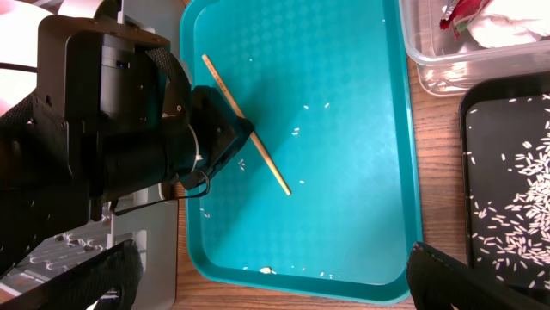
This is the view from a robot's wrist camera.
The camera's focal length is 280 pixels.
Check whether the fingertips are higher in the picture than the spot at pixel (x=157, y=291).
yes

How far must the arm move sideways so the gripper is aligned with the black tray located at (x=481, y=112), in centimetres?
right by 19.5 centimeters

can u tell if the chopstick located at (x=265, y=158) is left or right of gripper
left

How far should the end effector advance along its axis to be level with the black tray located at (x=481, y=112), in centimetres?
18.1 centimeters

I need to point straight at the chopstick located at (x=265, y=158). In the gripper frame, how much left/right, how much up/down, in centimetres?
left by 1.0 centimeters / down by 8.2 centimeters

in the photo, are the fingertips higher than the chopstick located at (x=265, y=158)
no

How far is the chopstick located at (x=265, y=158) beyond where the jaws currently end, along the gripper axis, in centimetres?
25.2 centimeters

